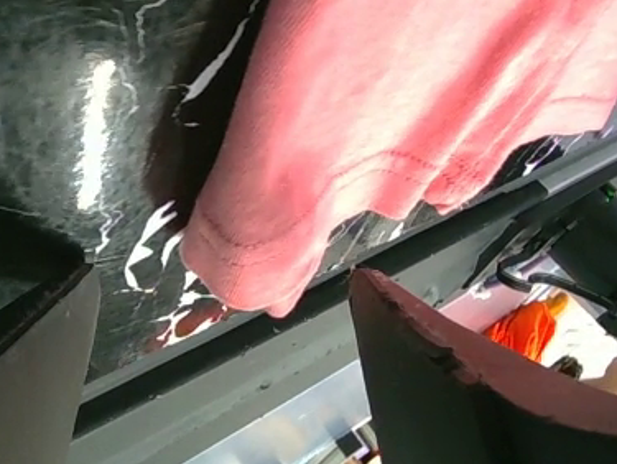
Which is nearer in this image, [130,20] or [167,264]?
[130,20]

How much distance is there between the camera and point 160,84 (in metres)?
0.112

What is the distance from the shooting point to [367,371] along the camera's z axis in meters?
0.138

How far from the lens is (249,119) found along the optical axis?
11.9 cm

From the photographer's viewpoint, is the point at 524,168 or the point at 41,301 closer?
the point at 41,301

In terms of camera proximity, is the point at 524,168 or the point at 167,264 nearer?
the point at 167,264

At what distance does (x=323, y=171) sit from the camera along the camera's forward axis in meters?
0.154

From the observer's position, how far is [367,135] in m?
0.162

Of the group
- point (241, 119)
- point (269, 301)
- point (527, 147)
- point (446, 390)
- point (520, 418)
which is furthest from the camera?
point (527, 147)

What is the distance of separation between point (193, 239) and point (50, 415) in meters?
0.051

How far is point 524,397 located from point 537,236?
1.329ft

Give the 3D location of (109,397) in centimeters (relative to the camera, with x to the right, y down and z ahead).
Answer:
(-7.4, 6.1, 23.4)

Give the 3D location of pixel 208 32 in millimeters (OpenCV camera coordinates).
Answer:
(-18, -35, 110)

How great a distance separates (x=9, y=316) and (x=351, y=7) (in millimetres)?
79

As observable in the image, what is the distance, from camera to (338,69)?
0.413 ft

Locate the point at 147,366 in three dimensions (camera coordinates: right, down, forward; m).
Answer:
(-0.061, 0.051, 0.239)

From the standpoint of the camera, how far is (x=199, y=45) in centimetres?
11.1

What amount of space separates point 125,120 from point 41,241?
33 mm

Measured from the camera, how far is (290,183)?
14.1 centimetres

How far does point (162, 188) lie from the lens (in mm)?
139

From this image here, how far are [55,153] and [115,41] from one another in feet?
0.079

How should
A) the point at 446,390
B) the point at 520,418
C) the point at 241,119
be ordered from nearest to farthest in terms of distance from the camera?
the point at 520,418 → the point at 446,390 → the point at 241,119

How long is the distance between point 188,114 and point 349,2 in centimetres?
3.8
